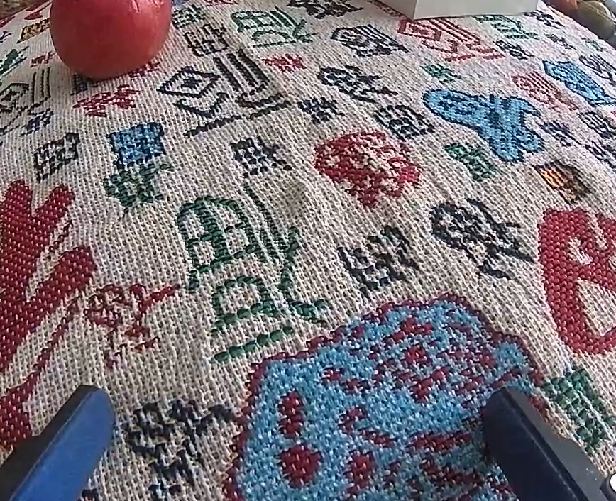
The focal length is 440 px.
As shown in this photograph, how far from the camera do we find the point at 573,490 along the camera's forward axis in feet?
0.209

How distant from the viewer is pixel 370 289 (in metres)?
0.133

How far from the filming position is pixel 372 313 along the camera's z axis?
128mm

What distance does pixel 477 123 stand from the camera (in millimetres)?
187

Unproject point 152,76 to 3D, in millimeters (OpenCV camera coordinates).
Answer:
(-79, -90, 202)

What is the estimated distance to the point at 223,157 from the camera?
16.5 cm

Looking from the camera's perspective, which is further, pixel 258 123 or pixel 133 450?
pixel 258 123

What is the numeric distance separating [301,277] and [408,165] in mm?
67

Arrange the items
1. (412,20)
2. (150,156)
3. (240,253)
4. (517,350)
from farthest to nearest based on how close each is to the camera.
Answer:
(412,20)
(150,156)
(240,253)
(517,350)

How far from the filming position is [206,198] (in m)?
0.154

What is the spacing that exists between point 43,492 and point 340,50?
0.232 meters

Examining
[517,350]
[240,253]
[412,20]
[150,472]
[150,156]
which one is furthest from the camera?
[412,20]

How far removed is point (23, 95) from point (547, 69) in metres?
0.316

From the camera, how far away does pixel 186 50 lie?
227 mm

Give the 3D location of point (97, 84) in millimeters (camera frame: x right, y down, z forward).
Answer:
(-113, -91, 206)

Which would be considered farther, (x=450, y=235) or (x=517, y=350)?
(x=450, y=235)

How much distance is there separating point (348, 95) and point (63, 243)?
0.138 m

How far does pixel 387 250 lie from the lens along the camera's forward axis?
142 millimetres

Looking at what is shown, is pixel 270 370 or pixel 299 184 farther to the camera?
pixel 299 184

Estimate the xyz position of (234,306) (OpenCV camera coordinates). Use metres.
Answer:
(-0.021, 0.016, 0.125)

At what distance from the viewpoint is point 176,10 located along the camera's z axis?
263 mm

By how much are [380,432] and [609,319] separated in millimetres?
93

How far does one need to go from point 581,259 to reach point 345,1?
233 mm
